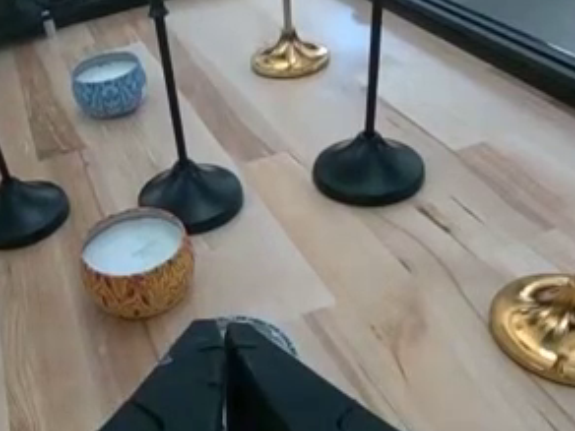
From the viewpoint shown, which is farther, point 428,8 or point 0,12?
point 0,12

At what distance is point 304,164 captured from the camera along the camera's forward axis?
441 millimetres

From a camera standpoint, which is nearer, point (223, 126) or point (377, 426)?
point (377, 426)

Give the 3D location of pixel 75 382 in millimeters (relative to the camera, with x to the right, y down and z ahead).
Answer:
(-103, 82, 296)

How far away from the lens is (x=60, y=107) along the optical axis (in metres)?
0.537

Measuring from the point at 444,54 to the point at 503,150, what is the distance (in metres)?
0.150

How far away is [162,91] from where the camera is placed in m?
0.545

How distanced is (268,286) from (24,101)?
33.6 cm

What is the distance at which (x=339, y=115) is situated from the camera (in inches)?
19.29

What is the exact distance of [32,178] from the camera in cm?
44.7

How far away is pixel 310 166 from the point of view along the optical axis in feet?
1.440

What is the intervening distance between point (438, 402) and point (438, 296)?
0.066 m

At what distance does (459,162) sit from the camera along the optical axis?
0.432 m

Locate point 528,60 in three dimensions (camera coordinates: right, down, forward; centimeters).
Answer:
(16.9, -11.1, 50.2)

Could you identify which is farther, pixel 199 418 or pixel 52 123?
pixel 52 123

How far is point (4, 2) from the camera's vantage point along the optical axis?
66.5 centimetres

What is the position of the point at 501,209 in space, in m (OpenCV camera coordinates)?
(0.118, -0.003, 0.391)

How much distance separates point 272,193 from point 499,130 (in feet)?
0.524

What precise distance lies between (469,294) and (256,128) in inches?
8.32

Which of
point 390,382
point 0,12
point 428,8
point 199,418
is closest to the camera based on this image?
point 199,418

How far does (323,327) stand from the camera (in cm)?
32.0

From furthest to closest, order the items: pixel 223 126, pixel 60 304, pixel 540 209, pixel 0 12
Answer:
pixel 0 12 → pixel 223 126 → pixel 540 209 → pixel 60 304

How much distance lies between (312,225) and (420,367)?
11.7 centimetres
